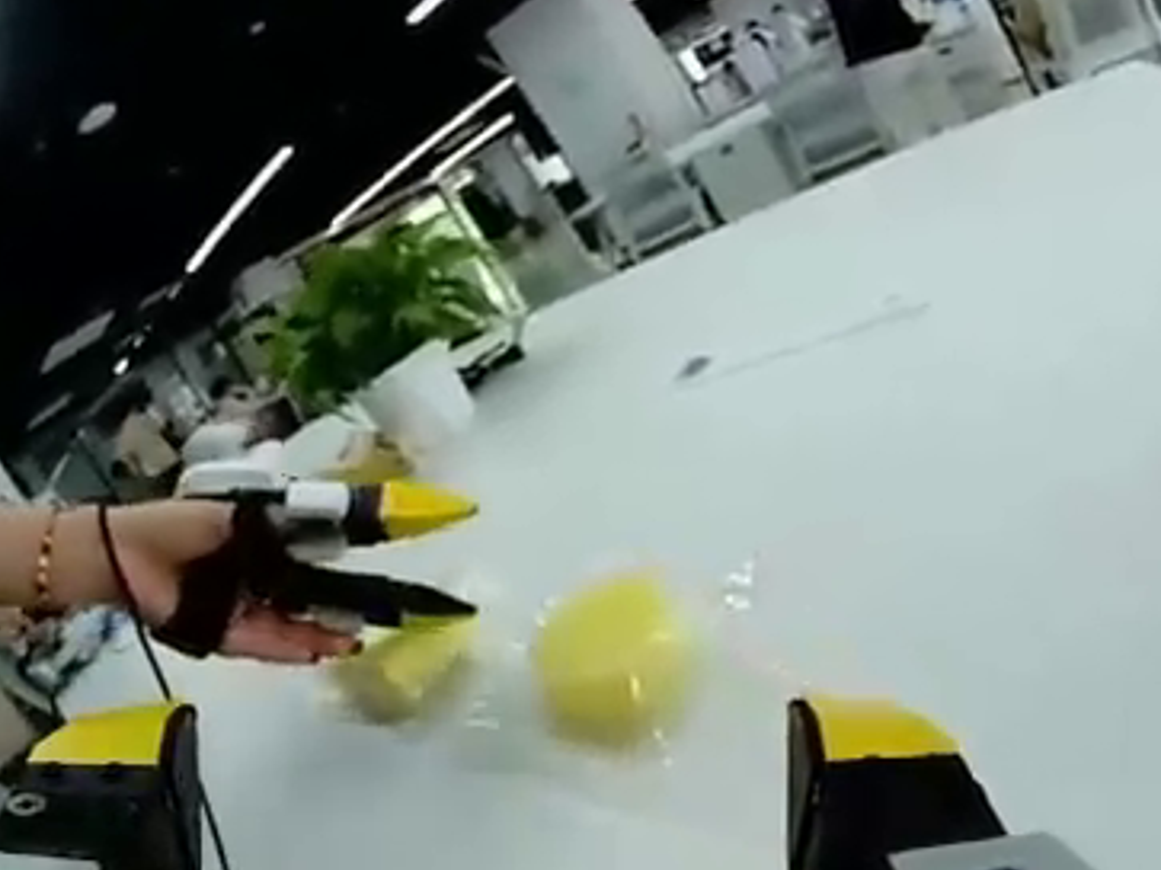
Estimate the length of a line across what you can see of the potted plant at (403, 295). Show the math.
Real size ≈ 26.2 cm
Opposite edges: (358, 401), (432, 231)
Size in pixels = √((432 − 358)² + (401 − 231)²) = 185 px
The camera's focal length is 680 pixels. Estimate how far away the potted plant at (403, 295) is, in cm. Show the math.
Distance = focal length × real size / size in pixels = 680 × 26.2 / 185 = 96.3 cm
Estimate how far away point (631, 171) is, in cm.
359.3
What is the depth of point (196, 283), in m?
5.52
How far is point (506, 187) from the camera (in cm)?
546.3
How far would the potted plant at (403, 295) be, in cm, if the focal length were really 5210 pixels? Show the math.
Distance = focal length × real size / size in pixels = 5210 × 26.2 / 185 = 737.8 cm
